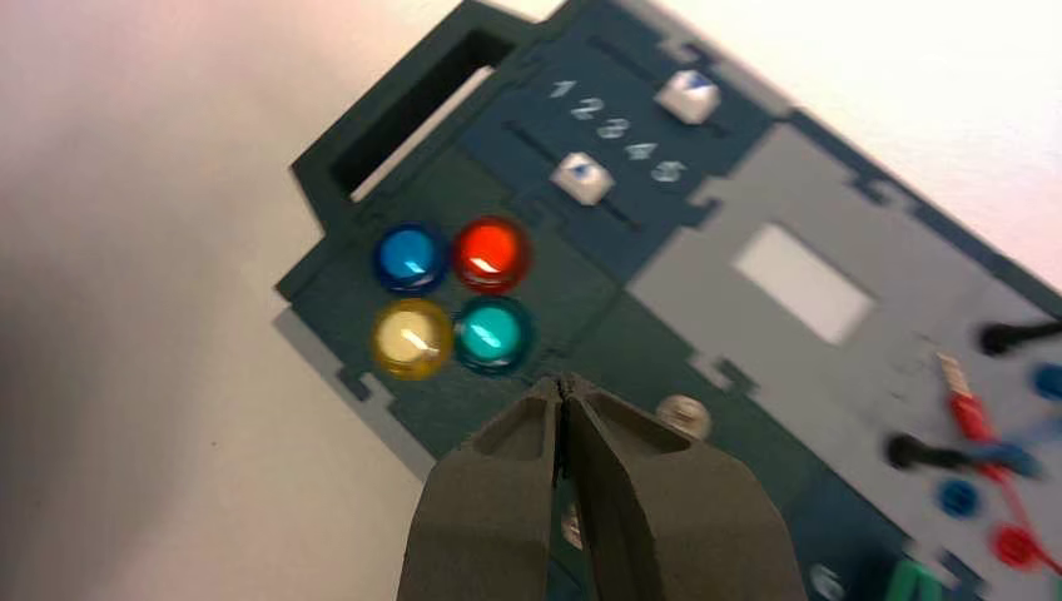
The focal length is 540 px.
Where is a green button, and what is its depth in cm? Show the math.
Pixel: (495, 333)
Endpoints: (453, 336), (534, 336)
Size in the image = 534 - 453 = 81 px
Actual size ≈ 3.2 cm
Depth = focal length × actual size / size in the image = 540 × 3.2 / 81 = 21.3 cm
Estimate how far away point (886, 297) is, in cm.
20.7
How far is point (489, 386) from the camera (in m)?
0.21
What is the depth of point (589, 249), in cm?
21.9
